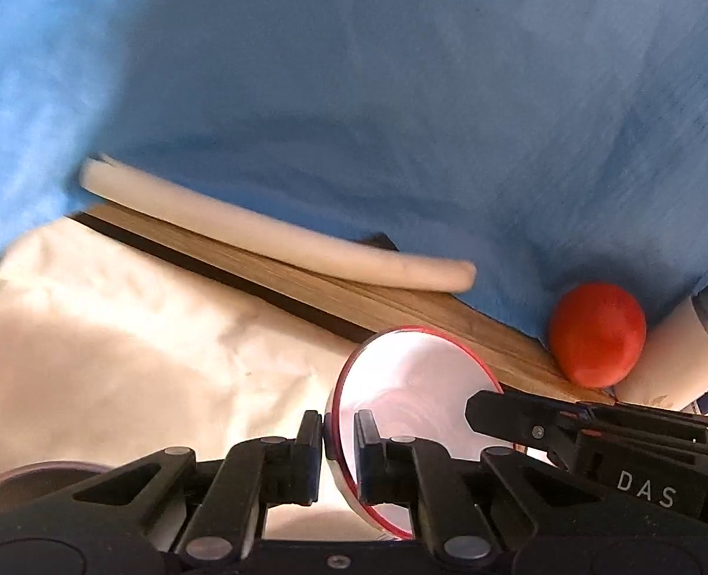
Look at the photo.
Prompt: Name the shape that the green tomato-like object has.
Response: The tomato-like object is red, not green, and it is roundish.

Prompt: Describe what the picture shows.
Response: A black robot gripper reaches toward a white bowl with a red rim, near a long pale stick-like object on a wooden ledge and a round red object, with blue cloth behind and crumpled cream material to the left.

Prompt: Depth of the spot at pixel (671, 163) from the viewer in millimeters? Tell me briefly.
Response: Around 204 millimeters.

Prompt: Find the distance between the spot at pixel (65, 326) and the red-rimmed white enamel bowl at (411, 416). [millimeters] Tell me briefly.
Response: It's about 200 millimeters.

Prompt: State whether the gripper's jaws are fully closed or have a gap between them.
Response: Gap between them

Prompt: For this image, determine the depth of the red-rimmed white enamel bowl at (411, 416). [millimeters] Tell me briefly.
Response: Approximately 172 millimeters.

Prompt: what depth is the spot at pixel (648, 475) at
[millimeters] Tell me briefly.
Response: It's about 94 millimeters away.

